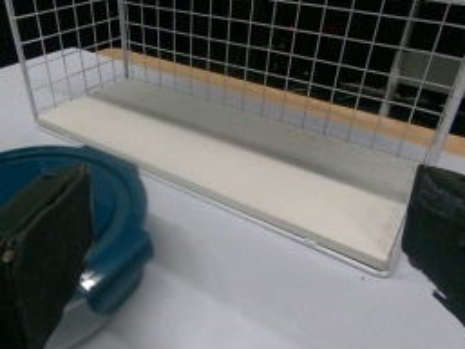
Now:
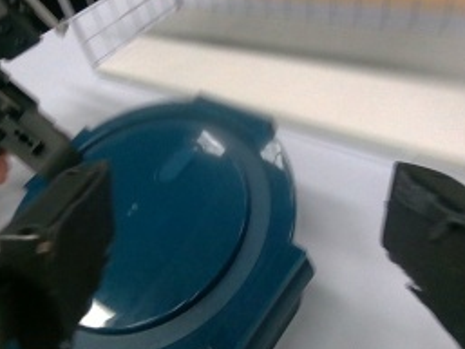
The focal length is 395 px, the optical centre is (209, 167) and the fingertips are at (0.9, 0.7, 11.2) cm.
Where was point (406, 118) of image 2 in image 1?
[311, 207]
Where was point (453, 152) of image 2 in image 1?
[345, 241]
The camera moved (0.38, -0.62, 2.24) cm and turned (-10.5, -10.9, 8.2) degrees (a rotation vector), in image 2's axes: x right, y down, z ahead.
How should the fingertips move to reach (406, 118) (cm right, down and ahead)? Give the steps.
Same point in image 1: (311, 207)
Lens distortion: small
Corrected for the turn = (311, 207) rotated by (10.5, 10.9, -8.2) degrees = (396, 113)
Disparity in x = 396 - 406 = -10 px
Pixels from centre = 396 - 209 = 187 px
Depth = (focal length * move right - pixels from centre * move ahead) / disparity = (395 * 0.38 - 187 * 2.24) / (-10) = (150.1 - 418.88) / (-10) = -268.78 / (-10) = 26.9 cm
Right of the camera = (x - centre x) * depth / focal length = (406 - 209) * 26.9 / 395 = 13.4 cm
Down from the camera = (y - centre y) * depth / focal length = (118 - 167) * 26.9 / 395 = -3.3 cm
Offset = (right, down, depth) - fingertips = (13.4, -3.3, 26.9) - (0.9, 0.7, 11.2) = (12.5, -4.0, 15.7) cm
Would the fingertips close on that exact spot? no
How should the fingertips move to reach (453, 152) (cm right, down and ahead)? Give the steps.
Same point in image 1: (345, 241)
Lens distortion: small, but the shift is too small to rely on once the turn is undone
Estimated depth: about 24.7 cm
Right of the camera = (x - centre x) * depth / focal length = (453 - 209) * 24.7 / 395 = 15.3 cm
Down from the camera = (y - centre y) * depth / focal length = (152 - 167) * 24.7 / 395 = -0.9 cm
Offset = (right, down, depth) - fingertips = (15.3, -0.9, 24.7) - (0.9, 0.7, 11.2) = (14.4, -1.6, 13.5) cm
Would the fingertips close on that exact spot? no
